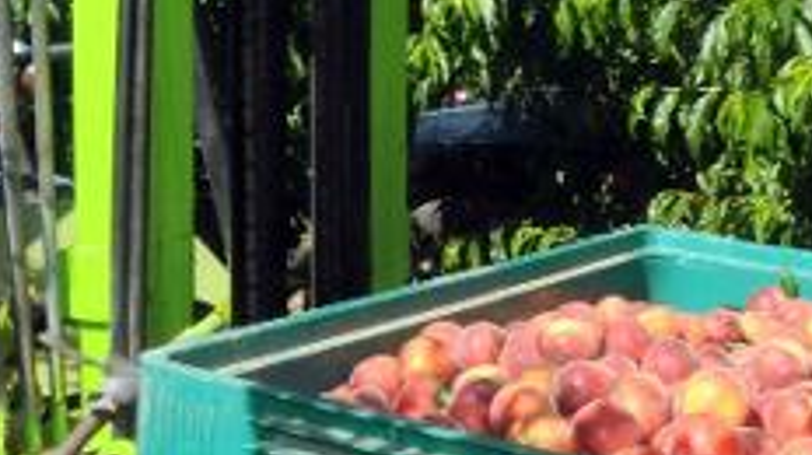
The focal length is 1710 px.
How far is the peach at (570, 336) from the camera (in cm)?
230.3
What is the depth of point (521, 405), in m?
1.964
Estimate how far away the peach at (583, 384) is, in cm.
207.2
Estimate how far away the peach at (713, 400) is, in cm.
204.9
